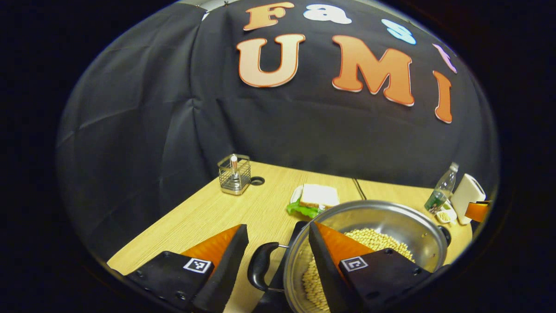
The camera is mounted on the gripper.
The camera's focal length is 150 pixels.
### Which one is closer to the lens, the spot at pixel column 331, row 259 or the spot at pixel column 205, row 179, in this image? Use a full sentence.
Between the spot at pixel column 331, row 259 and the spot at pixel column 205, row 179, the lens is nearest to the spot at pixel column 331, row 259.

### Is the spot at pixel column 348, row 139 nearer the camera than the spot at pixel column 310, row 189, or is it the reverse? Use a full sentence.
In the comparison between the spot at pixel column 348, row 139 and the spot at pixel column 310, row 189, the closer to the camera is the spot at pixel column 310, row 189.

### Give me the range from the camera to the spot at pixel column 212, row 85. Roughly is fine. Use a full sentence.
The spot at pixel column 212, row 85 has a depth from the camera of 59 centimetres.

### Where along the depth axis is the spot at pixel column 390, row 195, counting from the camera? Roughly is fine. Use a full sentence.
The depth of the spot at pixel column 390, row 195 is 42 centimetres.

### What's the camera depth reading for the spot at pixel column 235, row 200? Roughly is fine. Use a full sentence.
The z-distance from the camera to the spot at pixel column 235, row 200 is 43 centimetres.

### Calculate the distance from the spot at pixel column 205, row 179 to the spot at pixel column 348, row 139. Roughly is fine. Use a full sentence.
As the crow flies, the spot at pixel column 205, row 179 to the spot at pixel column 348, row 139 is 73 centimetres.

